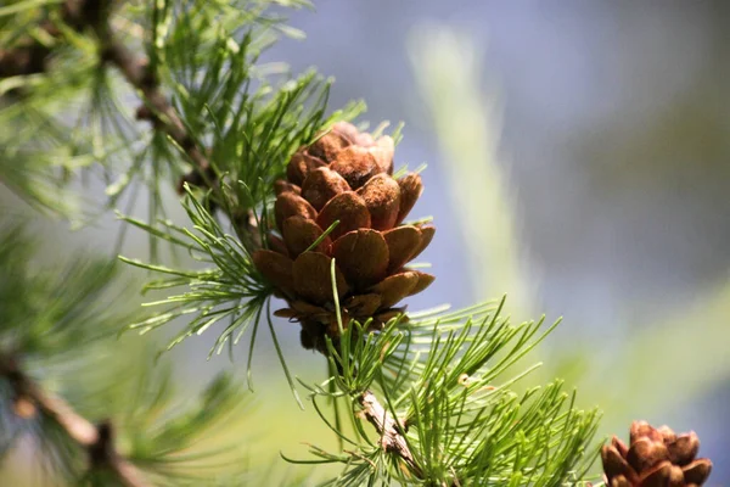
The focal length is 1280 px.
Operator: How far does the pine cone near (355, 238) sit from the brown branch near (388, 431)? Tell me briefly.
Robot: Estimated: 2.6 centimetres.
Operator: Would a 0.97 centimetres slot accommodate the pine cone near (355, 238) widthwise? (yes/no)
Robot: no
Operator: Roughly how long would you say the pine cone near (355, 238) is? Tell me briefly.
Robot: around 3.1 centimetres
